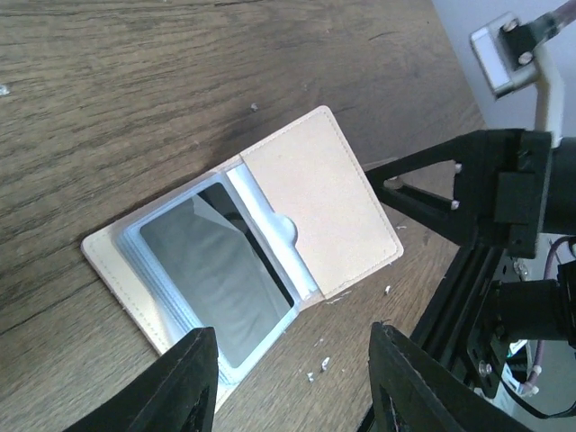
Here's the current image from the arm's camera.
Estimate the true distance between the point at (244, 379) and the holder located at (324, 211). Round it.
It's about 10 cm.

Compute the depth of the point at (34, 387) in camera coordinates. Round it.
The camera is 14 cm from the point at (34, 387).

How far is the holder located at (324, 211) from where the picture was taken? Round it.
It's 21 cm away.

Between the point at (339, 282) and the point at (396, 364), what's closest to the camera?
The nearer one is the point at (396, 364).

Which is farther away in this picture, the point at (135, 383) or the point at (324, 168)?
That's the point at (324, 168).

